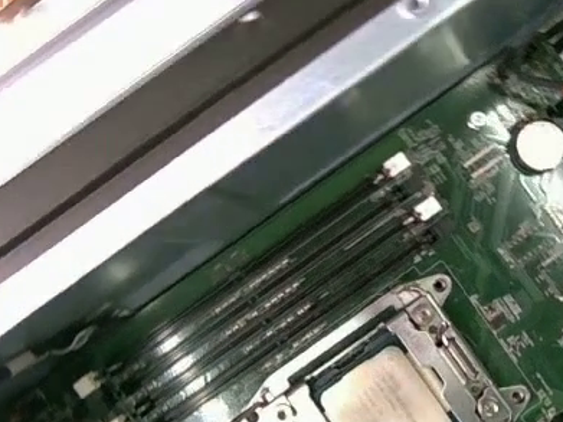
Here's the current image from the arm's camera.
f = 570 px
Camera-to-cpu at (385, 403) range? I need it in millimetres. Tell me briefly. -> About 220 millimeters from the camera.
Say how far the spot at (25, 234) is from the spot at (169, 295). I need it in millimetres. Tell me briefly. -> Around 152 millimeters.
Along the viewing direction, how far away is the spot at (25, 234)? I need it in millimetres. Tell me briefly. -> It's about 91 millimeters away.
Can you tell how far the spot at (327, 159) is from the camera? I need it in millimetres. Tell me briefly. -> 215 millimeters or so.
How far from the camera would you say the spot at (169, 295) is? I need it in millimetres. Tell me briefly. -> Close to 239 millimeters.
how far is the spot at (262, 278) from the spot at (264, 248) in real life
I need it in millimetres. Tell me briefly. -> Looks like 12 millimeters.
